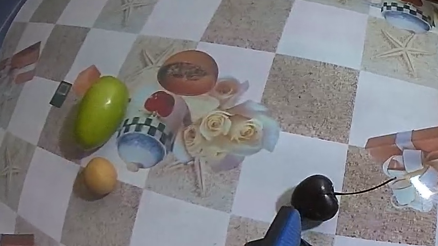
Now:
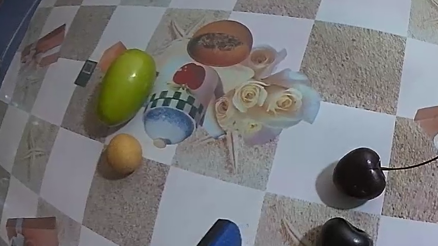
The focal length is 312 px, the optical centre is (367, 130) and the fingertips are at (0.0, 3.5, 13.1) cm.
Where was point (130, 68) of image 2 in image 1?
[105, 96]
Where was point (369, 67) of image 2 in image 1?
[324, 99]
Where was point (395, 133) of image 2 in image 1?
[347, 161]
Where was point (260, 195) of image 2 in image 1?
[226, 216]
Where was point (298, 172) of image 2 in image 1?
[259, 196]
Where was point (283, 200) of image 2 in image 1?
[247, 221]
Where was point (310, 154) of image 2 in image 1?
[270, 180]
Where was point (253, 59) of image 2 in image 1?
[218, 90]
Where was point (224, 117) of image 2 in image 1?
[192, 144]
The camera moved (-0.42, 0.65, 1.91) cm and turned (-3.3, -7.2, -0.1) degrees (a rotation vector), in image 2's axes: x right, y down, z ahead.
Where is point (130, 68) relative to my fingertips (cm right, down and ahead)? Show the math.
Match in image 1: (105, 96)
Lens distortion: too large to triangulate
Depth ≈ 15.2 cm
Right of the camera ≈ -14.9 cm
Down from the camera ≈ -3.9 cm
Offset = (right, down, depth) − fingertips = (-14.9, -3.9, 15.2) − (0.0, 3.5, 13.1) = (-14.9, -7.4, 2.1) cm
Between the fingers? no
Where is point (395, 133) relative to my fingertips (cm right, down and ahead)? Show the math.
Match in image 1: (347, 161)
Lens distortion: small
Corrected for the turn = (347, 161) rotated by (3.3, 7.2, 0.1) degrees = (386, 143)
Parallax in y = 143 − 133 = 10 px
Pixels from centre = 143 − 130 = 13 px
Depth = (focal length × move down − pixels from centre × move ahead) / parallax = (312 × 0.65 − 13 × 1.91) / 10 = (202.8 − 24.83) / 10 = 177.97 / 10 = 17.8 cm
Right of the camera = (x − centre x) × depth / focal length = (395 − 367) × 17.8 / 312 = 1.6 cm
Down from the camera = (y − centre y) × depth / focal length = (133 − 130) × 17.8 / 312 = 0.2 cm
Offset = (right, down, depth) − fingertips = (1.6, 0.2, 17.8) − (0.0, 3.5, 13.1) = (1.6, -3.3, 4.7) cm
Between the fingers? no
